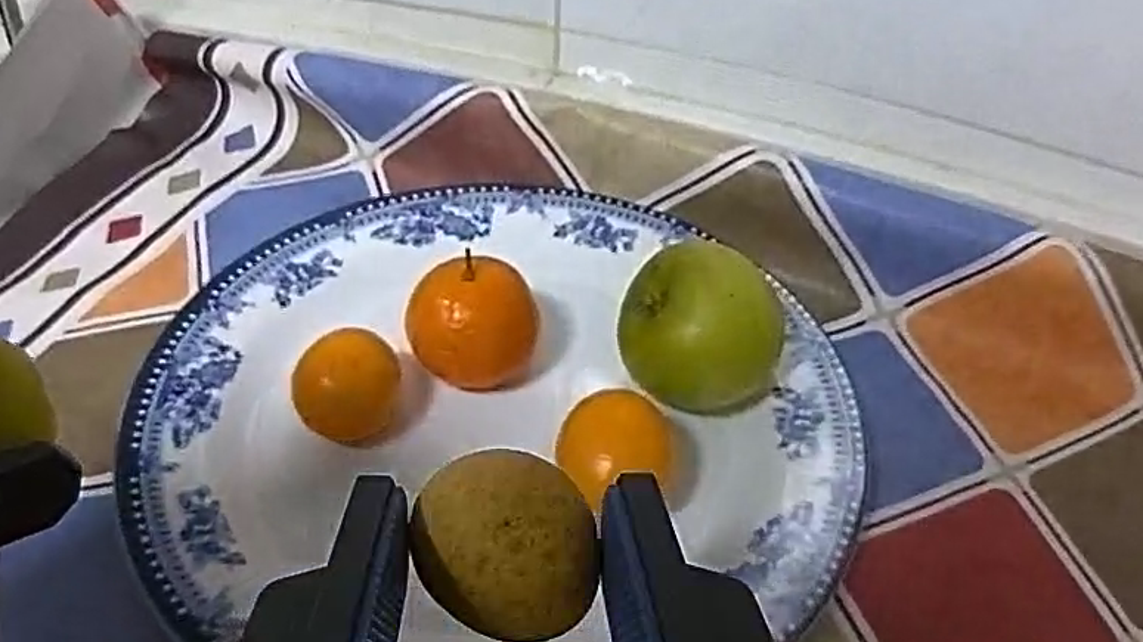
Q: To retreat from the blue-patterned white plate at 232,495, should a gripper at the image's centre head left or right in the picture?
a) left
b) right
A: b
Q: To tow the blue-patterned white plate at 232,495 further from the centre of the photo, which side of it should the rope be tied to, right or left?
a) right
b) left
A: b
